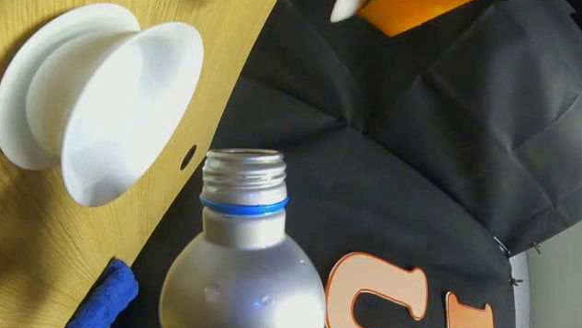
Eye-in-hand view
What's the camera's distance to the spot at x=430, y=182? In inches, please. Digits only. 36.5
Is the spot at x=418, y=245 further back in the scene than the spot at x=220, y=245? yes
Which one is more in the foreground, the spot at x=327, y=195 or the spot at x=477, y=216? spot at x=327, y=195
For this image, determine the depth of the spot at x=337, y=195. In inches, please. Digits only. 29.2
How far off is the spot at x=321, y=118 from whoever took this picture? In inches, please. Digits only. 32.5
